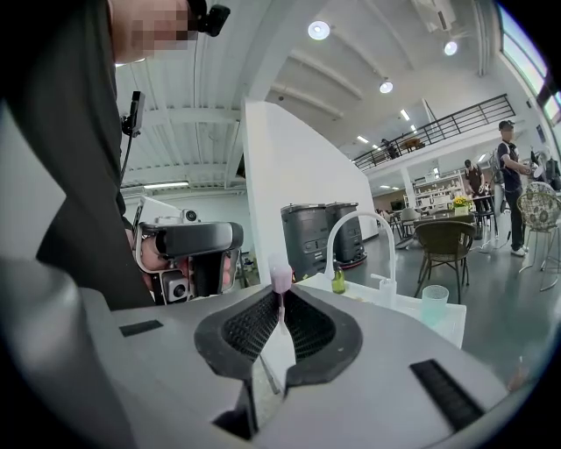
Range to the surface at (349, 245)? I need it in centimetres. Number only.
189.8
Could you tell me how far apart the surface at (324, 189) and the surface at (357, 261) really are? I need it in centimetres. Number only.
150.2
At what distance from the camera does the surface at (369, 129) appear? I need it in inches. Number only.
209.0
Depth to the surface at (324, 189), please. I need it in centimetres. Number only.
260.4
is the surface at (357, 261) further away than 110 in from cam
no
